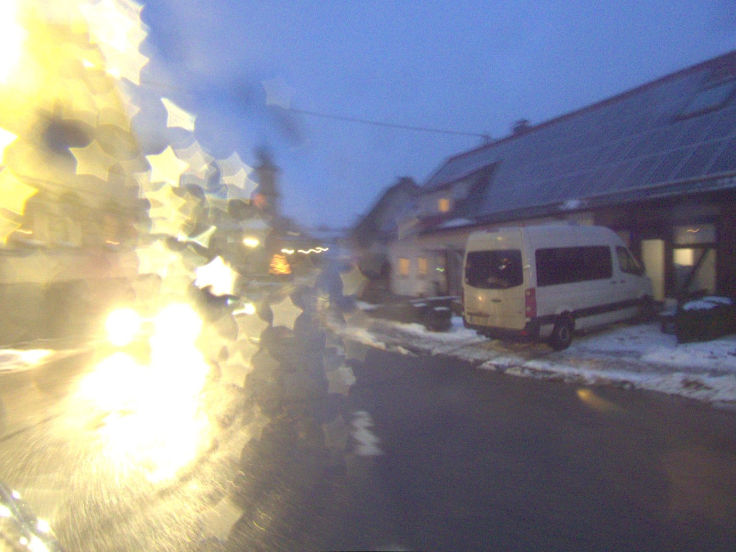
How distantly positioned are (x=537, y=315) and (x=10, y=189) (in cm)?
1305

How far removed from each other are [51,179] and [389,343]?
10735mm

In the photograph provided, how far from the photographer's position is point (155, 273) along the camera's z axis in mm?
19536

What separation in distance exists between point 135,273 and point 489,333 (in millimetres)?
14232

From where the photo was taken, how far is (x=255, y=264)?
7923 cm

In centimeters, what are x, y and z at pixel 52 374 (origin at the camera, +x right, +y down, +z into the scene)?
(-548, 166, 809)

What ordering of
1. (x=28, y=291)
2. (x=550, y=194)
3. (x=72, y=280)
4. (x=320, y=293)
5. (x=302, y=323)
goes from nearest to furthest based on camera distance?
(x=28, y=291), (x=72, y=280), (x=550, y=194), (x=302, y=323), (x=320, y=293)

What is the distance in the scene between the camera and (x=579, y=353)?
9.29 m

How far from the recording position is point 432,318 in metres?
12.8

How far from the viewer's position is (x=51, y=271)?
43.3 ft

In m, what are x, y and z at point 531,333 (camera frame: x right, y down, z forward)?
(3.28, 1.11, 9.15)

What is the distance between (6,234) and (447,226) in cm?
1552

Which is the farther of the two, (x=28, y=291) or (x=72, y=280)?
(x=72, y=280)

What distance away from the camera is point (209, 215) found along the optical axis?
174ft

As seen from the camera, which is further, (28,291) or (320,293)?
(320,293)

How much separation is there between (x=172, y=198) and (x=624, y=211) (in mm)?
40927

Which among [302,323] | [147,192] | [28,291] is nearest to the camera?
[28,291]

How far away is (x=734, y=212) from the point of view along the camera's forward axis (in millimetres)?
10770

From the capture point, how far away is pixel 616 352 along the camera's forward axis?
924 cm

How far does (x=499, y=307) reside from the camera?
31.6 ft

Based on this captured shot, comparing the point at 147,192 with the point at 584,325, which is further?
the point at 147,192

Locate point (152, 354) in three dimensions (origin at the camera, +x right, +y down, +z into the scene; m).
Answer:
(-4.85, 1.72, 10.44)

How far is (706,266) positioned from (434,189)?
530 inches
